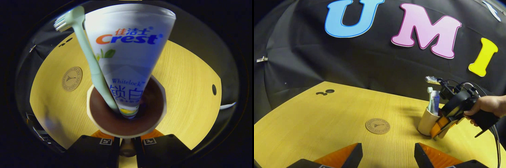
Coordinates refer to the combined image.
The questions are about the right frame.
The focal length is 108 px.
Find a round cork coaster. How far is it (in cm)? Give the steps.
Location: (377, 125)
Opposite edges: (365, 125), (390, 127)
Apparent size = sqrt((390 - 365)^2 + (127 - 125)^2) = 25 px
Physical size: about 8.7 cm
Distance = focal length * physical size / apparent size = 108 * 8.7 / 25 = 37.6 cm
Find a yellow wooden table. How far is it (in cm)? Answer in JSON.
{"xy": [309, 125], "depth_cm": 26.5}
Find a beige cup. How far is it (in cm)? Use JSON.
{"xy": [425, 124], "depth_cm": 35.1}
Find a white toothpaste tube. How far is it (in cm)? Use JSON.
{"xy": [435, 103], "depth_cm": 32.9}
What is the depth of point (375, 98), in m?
0.573
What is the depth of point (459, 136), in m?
0.363
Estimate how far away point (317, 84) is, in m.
0.605
